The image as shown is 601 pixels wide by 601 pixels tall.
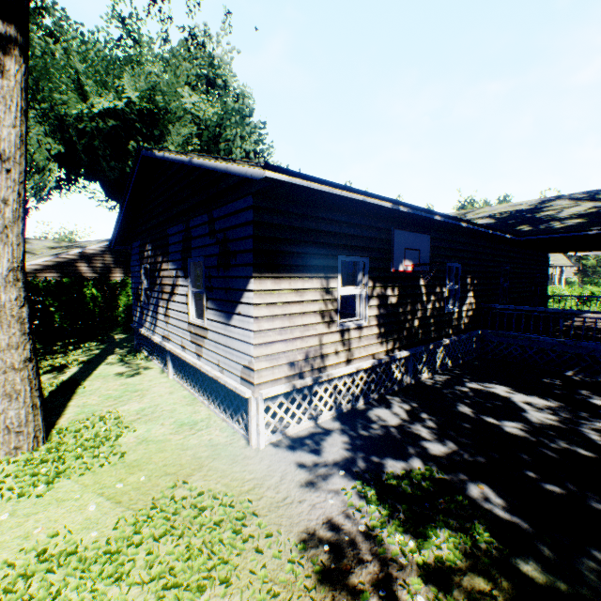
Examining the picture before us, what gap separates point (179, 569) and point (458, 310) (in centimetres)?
1018

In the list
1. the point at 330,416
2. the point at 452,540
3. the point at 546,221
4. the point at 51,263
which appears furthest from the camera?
the point at 51,263

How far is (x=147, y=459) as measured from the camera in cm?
512

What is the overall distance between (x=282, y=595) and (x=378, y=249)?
251 inches

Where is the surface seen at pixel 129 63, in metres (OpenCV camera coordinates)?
(-15.73, -21.76, 27.58)

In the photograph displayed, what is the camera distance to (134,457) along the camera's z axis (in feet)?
17.0

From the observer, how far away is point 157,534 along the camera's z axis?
3.63m

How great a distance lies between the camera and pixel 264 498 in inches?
167

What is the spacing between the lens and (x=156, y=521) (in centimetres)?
377

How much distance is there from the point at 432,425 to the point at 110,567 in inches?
225

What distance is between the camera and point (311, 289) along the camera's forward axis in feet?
19.7

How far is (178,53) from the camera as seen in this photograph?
26312mm

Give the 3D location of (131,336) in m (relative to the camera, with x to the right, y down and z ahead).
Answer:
(-8.80, 1.89, 15.68)

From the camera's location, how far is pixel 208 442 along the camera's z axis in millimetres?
5648

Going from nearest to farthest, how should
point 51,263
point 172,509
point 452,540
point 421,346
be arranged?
point 452,540
point 172,509
point 421,346
point 51,263

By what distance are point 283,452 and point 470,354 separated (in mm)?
9139

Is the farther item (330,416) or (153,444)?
(330,416)

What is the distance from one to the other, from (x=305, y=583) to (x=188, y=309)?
19.9 feet

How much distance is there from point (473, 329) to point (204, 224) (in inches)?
402

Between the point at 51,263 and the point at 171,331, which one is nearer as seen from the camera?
the point at 171,331

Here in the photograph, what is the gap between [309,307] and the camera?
5.99 m

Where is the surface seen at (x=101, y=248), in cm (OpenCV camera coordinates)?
(-1396, -366, 2112)

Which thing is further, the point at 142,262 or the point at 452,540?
the point at 142,262
